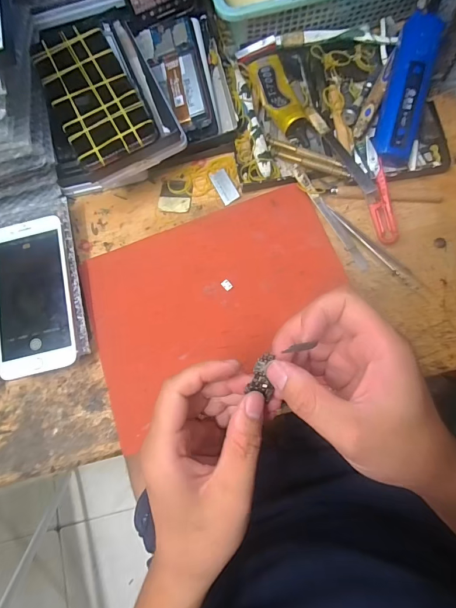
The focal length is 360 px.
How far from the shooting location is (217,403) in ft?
0.836

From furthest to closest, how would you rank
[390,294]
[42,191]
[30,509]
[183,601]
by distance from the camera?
[30,509] → [42,191] → [390,294] → [183,601]

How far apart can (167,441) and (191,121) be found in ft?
1.041

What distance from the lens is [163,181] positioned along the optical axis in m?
0.401

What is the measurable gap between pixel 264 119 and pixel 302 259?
174 mm

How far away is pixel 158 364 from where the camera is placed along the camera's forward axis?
34.2 cm

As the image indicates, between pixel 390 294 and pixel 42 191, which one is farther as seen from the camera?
pixel 42 191

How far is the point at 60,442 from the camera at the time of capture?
34.2 cm

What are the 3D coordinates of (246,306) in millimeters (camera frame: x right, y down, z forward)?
(18, 2, 349)

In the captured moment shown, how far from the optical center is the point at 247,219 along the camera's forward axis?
0.377m

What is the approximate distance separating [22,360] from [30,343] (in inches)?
0.66

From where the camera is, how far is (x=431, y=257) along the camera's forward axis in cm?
34.7

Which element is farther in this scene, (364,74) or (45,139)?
(364,74)

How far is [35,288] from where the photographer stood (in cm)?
35.1

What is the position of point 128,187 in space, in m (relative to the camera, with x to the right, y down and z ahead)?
(-0.113, -0.133, 0.405)

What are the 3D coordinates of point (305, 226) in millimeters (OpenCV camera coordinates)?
(78, -78, 359)

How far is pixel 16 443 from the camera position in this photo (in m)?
0.346

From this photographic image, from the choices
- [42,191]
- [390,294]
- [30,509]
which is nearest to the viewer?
[390,294]

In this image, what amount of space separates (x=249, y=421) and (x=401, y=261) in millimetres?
231

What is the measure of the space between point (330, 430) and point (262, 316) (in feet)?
0.502

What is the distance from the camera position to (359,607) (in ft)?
0.912

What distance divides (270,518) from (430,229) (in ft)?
1.167

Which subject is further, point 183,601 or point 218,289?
point 218,289
